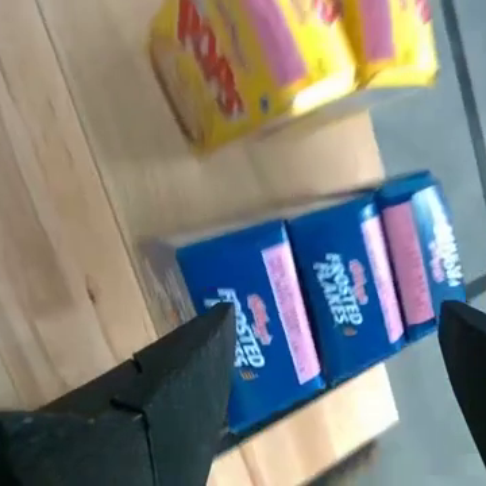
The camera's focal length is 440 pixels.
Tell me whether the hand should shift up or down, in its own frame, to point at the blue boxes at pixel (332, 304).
down
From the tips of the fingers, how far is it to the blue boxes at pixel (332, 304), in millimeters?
69
